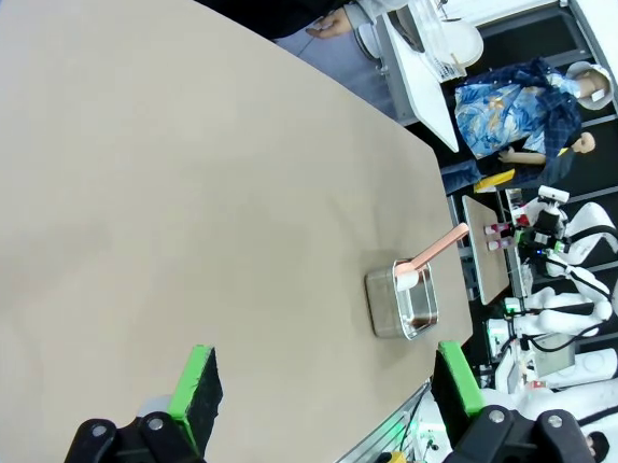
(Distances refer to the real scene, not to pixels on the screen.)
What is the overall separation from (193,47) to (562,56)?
5285mm

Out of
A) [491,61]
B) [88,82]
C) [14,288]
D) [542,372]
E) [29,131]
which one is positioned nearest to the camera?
[14,288]

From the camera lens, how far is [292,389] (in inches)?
16.20

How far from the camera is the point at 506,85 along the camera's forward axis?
67.98 inches

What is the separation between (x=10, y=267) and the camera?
0.210 metres

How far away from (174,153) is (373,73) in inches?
138.34

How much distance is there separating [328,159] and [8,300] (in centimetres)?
48.7

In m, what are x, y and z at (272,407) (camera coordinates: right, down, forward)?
(-0.039, 0.183, 0.379)

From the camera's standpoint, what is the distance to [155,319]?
0.300 metres

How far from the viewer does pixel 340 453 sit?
1.470ft

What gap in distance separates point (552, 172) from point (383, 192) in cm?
135.1

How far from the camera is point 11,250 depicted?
0.213 m

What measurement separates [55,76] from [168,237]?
176 millimetres

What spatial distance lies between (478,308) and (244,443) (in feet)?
6.093

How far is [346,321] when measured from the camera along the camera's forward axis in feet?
1.747

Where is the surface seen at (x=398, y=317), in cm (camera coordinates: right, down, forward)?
(13.2, 12.6, 55.6)

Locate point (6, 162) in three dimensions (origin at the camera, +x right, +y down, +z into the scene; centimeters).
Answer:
(-21.8, -5.2, 22.0)

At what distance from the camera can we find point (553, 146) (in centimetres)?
155.1

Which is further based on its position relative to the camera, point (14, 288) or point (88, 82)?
point (88, 82)

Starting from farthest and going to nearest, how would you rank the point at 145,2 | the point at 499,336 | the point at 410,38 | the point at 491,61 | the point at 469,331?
the point at 491,61 → the point at 499,336 → the point at 410,38 → the point at 469,331 → the point at 145,2

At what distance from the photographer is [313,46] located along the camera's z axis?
2.597 m

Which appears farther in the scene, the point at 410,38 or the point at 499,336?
the point at 499,336

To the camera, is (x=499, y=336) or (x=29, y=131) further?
(x=499, y=336)
